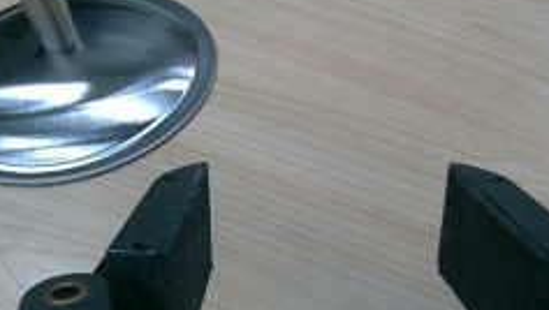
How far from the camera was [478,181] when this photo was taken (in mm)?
92

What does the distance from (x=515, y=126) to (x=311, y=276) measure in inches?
4.88

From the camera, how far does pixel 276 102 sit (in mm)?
245

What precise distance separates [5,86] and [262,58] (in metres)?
0.125

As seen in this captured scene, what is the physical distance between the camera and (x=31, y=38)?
0.255m

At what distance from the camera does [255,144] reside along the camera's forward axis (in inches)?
8.98

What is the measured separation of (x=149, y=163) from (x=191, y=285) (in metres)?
0.143

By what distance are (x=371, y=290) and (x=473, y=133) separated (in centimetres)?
9.5

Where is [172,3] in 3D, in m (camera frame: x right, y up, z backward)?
(-0.058, 0.087, -0.292)

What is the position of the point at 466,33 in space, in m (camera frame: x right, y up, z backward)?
(0.106, 0.067, -0.276)

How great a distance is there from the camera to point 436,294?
18.0 cm

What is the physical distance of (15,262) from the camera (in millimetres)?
192

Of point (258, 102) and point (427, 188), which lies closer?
point (427, 188)

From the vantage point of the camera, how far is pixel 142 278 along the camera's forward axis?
71mm

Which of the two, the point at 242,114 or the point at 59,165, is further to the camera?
the point at 242,114

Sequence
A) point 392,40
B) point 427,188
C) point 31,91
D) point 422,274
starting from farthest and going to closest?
point 392,40 → point 31,91 → point 427,188 → point 422,274

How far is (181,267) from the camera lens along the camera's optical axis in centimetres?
8.0

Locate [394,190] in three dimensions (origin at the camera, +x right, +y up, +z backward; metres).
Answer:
(0.051, -0.015, -0.210)

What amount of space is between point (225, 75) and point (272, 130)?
0.148ft

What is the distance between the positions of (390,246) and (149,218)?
132mm

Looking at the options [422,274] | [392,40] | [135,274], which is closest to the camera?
[135,274]

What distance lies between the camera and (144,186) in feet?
0.703

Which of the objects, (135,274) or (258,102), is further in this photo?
(258,102)
